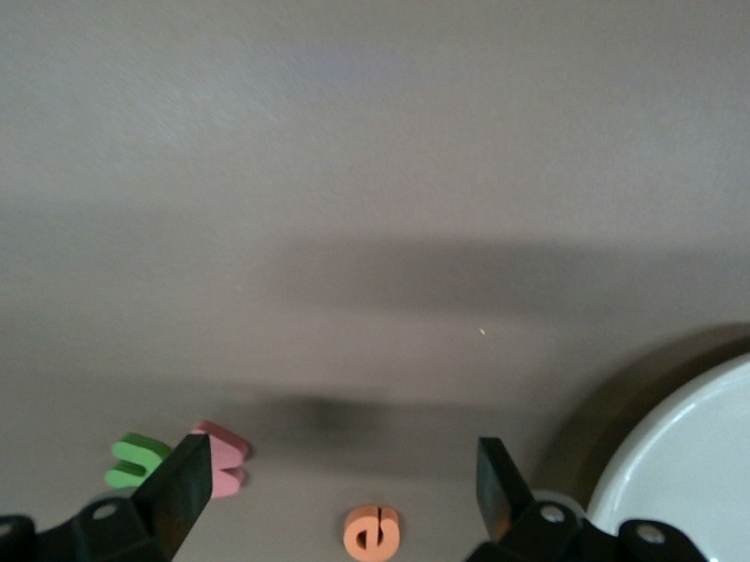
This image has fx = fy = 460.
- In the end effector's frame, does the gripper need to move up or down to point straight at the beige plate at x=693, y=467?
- Down.
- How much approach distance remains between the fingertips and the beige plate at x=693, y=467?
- 3.1 centimetres.
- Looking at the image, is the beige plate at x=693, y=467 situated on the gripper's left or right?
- Right.
